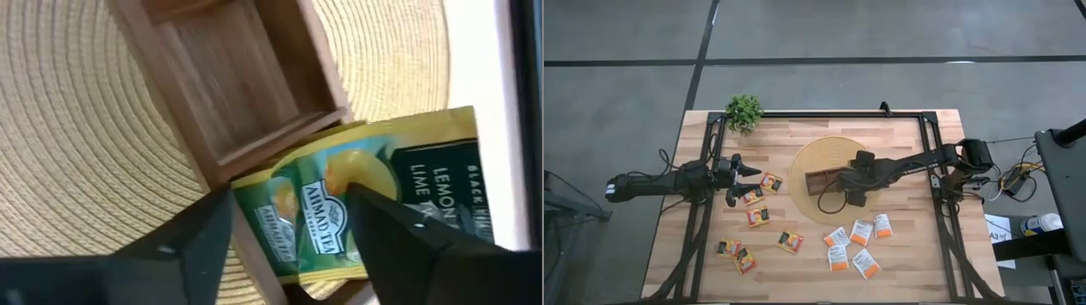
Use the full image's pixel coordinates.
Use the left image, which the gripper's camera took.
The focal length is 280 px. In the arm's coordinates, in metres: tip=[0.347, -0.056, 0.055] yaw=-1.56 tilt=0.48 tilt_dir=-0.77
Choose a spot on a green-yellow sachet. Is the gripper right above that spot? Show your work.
Green-yellow sachet: pixel (377, 169)
Going straight down, the gripper lands at: (297, 199)
Offset right in the image ~ 0.021 m
Offset up in the image ~ 0.013 m
Image right, in the arm's axes = (cos(yaw), sin(yaw)) = (cos(-1.56), sin(-1.56)) = (0.011, -1.000)
Image up, in the arm's axes = (-sin(yaw), cos(yaw)) = (1.000, 0.011)
Move = offset right * image right + offset up * image up = 0.021 * (0.011, -1.000) + 0.013 * (1.000, 0.011) = (0.013, -0.021) m
New position = tip + move = (0.347, -0.056) + (0.013, -0.021) = (0.360, -0.077) m
Distance to move = sqrt(0.013**2 + (-0.021)**2) = 0.025 m
Lined up (within 0.02 m)? 0.025 >= 0.02, so no
